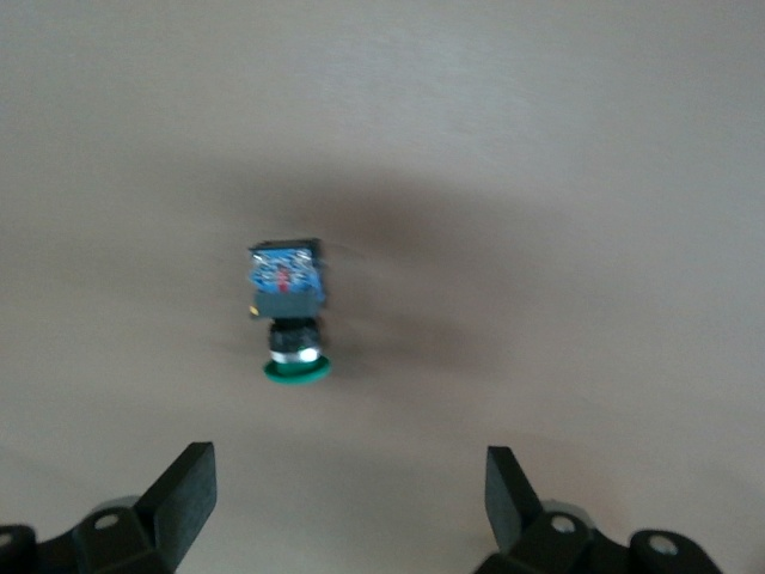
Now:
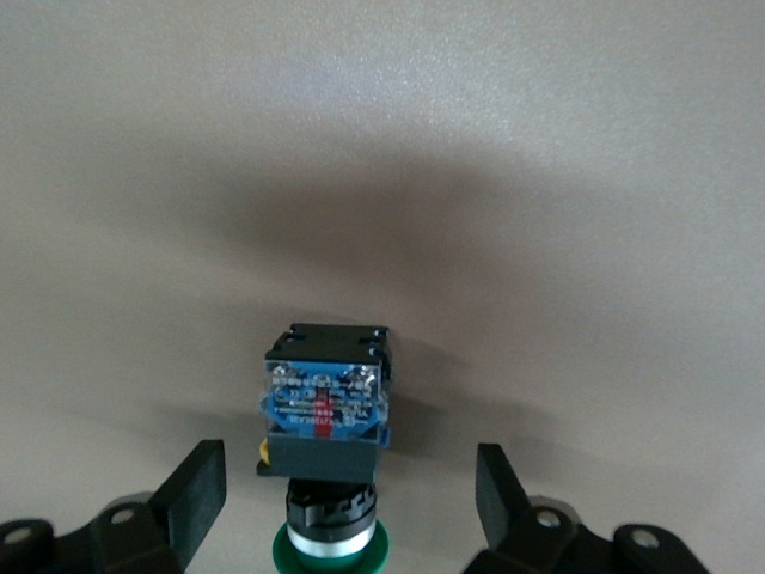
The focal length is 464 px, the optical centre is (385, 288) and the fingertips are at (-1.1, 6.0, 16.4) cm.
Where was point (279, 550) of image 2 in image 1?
[267, 369]
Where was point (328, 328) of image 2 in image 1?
[284, 240]
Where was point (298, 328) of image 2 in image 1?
[267, 241]
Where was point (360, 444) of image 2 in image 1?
[305, 294]
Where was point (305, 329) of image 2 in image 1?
[271, 241]
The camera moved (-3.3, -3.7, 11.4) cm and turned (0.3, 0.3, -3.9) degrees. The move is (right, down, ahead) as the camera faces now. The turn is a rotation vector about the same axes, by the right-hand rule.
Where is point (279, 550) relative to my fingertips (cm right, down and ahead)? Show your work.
Same point in image 1: (267, 369)
Lens distortion: small
Without the rotation = (267, 369) rotated by (-0.3, -0.3, 3.9) degrees = (259, 363)
Shift in y = 363 - 550 = -187 px
Pixels from centre = 363 - 288 = 75 px
Depth = (focal length * move down - pixels from centre * move ahead) / shift = (464 * (-3.7) - 75 * 11.4) / (-187) = (-1716.8 - 855) / (-187) = -2571.8 / (-187) = 13.8 cm
Right of the camera = (x - centre x) * depth / focal length = (279 - 385) * 13.8 / 464 = -3.2 cm
Down from the camera = (y - centre y) * depth / focal length = (550 - 288) * 13.8 / 464 = 7.8 cm
Offset = (right, down, depth) - fingertips = (-3.2, 7.8, 13.8) - (-1.1, 6.0, 16.4) = (-2.1, 1.8, -2.6) cm
Between the fingers? maybe
